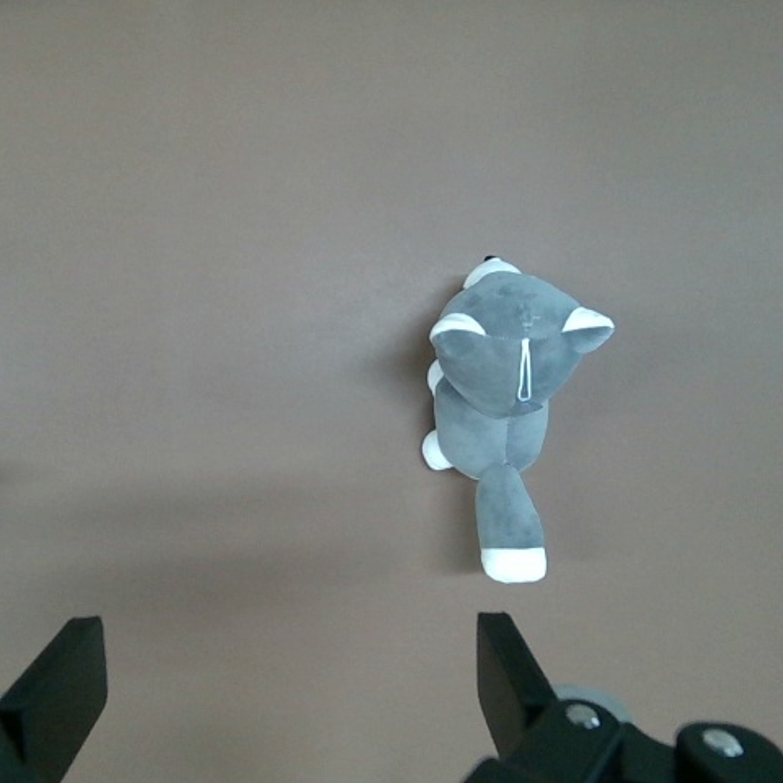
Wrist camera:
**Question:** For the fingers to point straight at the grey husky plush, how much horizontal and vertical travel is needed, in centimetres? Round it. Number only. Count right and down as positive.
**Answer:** [+15, -7]

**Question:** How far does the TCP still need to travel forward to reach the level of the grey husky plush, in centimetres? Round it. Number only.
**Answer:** 32

